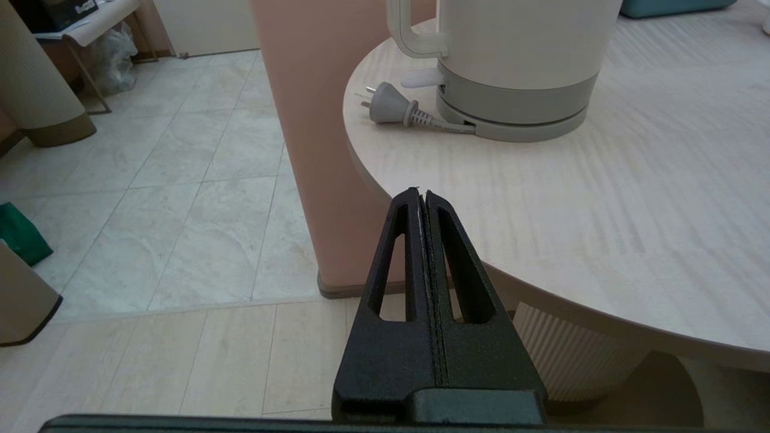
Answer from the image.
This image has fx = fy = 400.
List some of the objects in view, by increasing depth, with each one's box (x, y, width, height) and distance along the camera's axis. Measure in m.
1. white side table: [343, 0, 427, 402]; 0.261 m
2. white electric kettle: [387, 0, 235, 141]; 0.302 m
3. gray power plug: [356, 82, 119, 52]; 0.349 m
4. green bag: [0, 203, 53, 63]; 1.223 m
5. clear plastic bag: [85, 22, 53, 73]; 2.025 m

